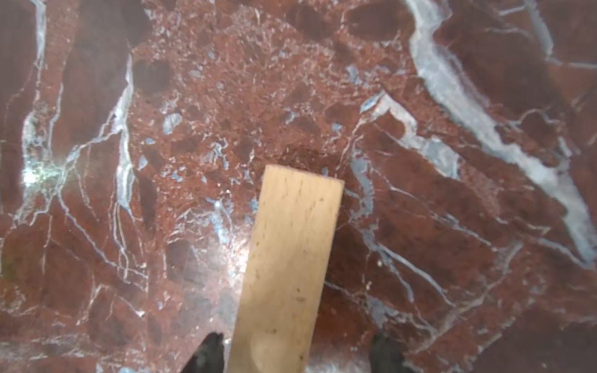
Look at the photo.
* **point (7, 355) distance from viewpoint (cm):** 13.5
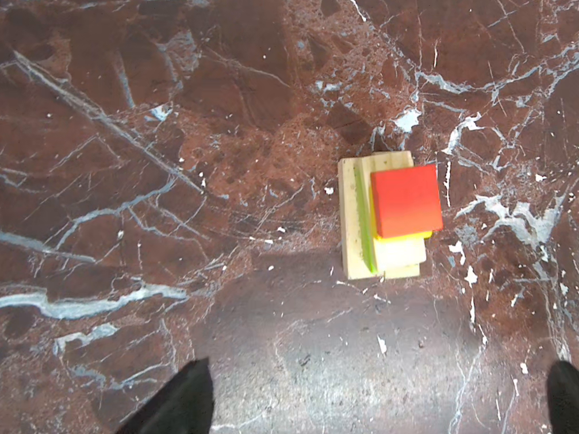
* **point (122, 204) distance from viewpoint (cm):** 29.2
